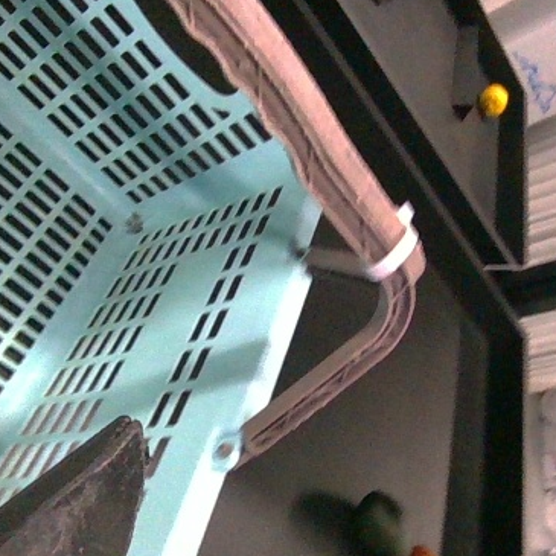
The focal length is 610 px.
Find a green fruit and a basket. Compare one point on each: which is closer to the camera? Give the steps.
Green fruit: pixel (378, 535), depth ~ 65.0 cm
Basket: pixel (83, 224), depth ~ 48.2 cm
Comparison: 48.2 < 65.0
Closer to the camera: basket
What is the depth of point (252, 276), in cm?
38.1
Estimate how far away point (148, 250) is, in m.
0.495
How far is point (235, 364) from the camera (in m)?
0.325
